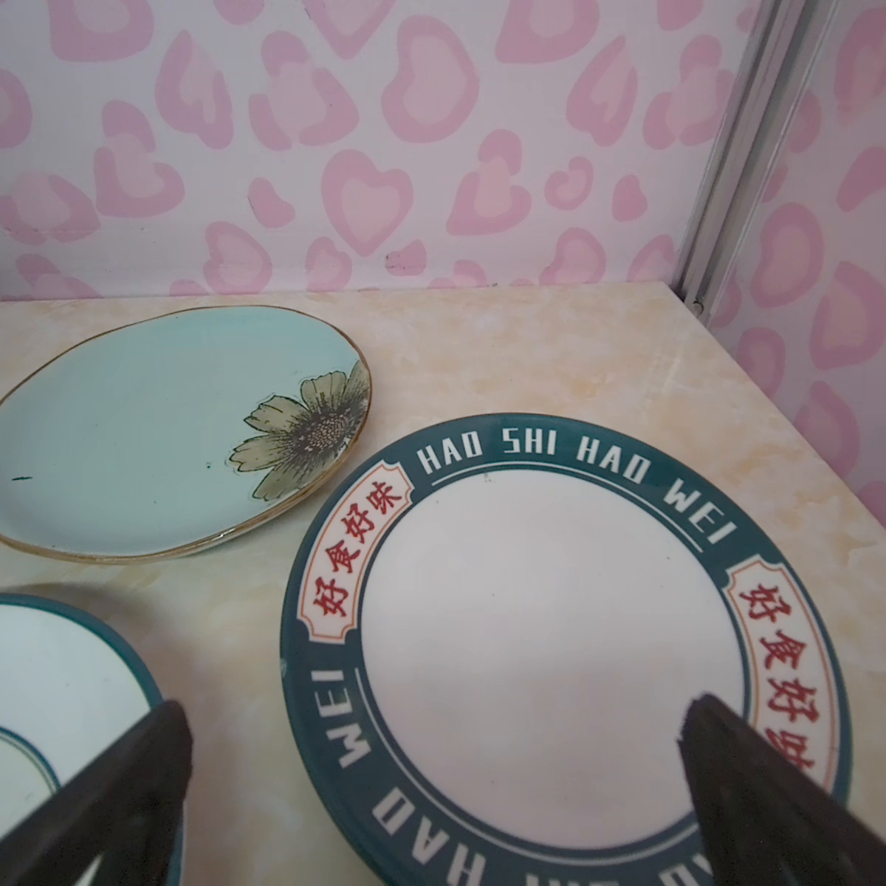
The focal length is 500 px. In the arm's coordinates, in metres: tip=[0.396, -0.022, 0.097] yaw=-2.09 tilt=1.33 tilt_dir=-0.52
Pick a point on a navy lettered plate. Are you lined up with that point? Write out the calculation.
Navy lettered plate: at (534, 616)
Spot straight below the gripper: (434, 843)
Gap right in the picture ≈ 0.044 m
Gap up in the picture ≈ 0.079 m
Picture right, in the arm's axes = (cos(yaw), sin(yaw)) = (cos(-2.09), sin(-2.09)) = (-0.496, -0.868)
Picture up, in the arm's axes = (-sin(yaw), cos(yaw)) = (0.868, -0.496)
Move = gap right × picture right + gap up × picture up = 0.044 × (-0.496, -0.868) + 0.079 × (0.868, -0.496) = (0.047, -0.077) m
Goal = tip + move = (0.396, -0.022) + (0.047, -0.077) = (0.443, -0.099) m
Distance to move = √(0.047² + (-0.077)²) = 0.090 m
Lined up (within 0.02 m)? 0.090 ≥ 0.02, so no
